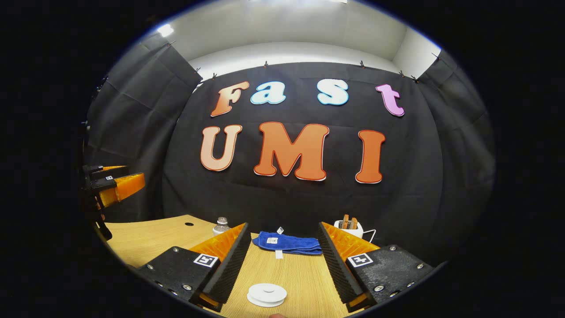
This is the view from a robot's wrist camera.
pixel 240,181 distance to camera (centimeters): 74.2
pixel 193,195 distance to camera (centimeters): 79.1
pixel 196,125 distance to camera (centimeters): 88.3
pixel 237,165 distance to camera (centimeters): 75.4
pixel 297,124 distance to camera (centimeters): 73.1
